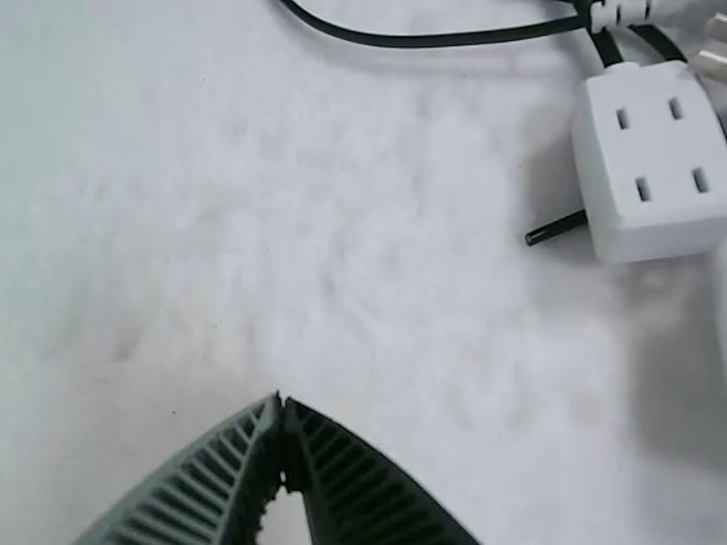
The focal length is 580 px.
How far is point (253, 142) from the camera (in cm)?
17.3
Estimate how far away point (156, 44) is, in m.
0.191
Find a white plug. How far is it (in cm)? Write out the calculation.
Position in the image: (648, 135)
Opposite edges: (640, 67), (664, 256)
Size in the image = sqrt((664 - 640)^2 + (256 - 67)^2) = 191 px
Actual size: about 4.3 cm
Depth = focal length * actual size / size in the image = 580 * 4.3 / 191 = 13.1 cm
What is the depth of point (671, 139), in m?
0.122
